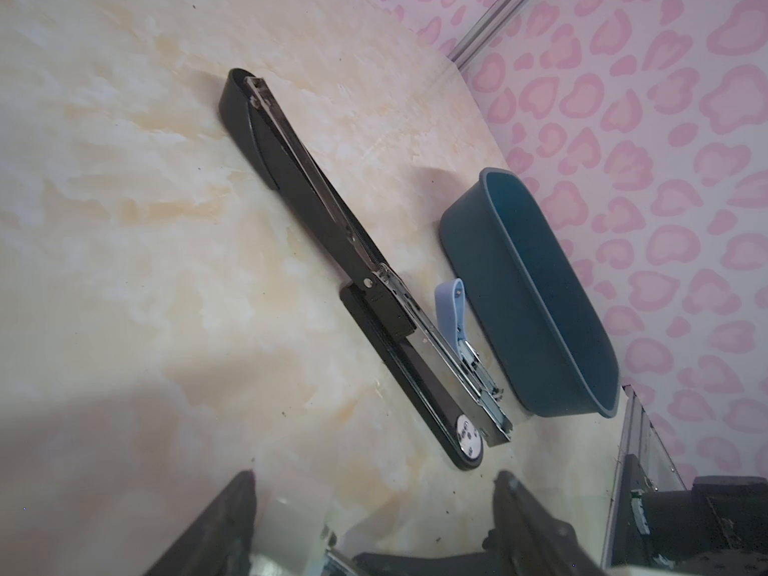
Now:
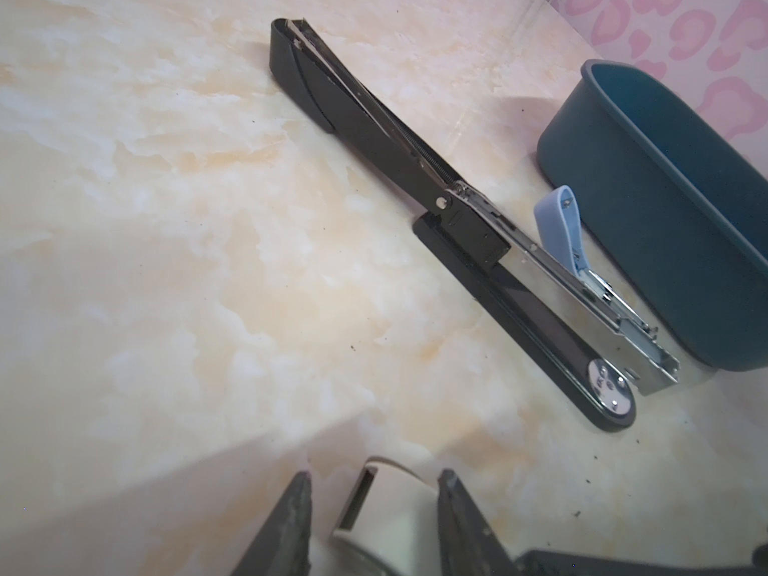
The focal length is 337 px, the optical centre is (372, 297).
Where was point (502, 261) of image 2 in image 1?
[409, 337]
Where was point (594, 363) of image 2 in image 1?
[461, 418]
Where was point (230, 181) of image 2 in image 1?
[174, 237]
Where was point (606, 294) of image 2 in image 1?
[474, 360]
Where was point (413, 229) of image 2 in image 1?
[340, 296]
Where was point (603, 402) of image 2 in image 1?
[463, 449]
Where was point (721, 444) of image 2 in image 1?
[529, 471]
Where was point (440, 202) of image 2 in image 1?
[367, 282]
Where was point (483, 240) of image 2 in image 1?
[396, 319]
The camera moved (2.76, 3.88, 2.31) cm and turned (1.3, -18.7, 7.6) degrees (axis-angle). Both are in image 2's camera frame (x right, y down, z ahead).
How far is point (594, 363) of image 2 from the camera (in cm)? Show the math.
Match in image 1: (461, 418)
Lens distortion: small, but non-square pixels can throw off triangulation
Depth by eye ≈ 18.2 cm
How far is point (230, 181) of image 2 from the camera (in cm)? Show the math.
Match in image 1: (174, 237)
Lens distortion: small
Without the rotation = (174, 237) rotated by (-1.3, 18.7, -7.6) degrees = (297, 268)
Parallax in y = 268 − 181 = 87 px
Pixels from centre = 268 − 297 = -29 px
Depth = (focal length × move down − pixels from centre × move ahead) / parallax = (337 × 3.88 − (-29) × 2.31) / 87 = (1307.56 − (-66.99)) / 87 = 1374.55 / 87 = 15.8 cm
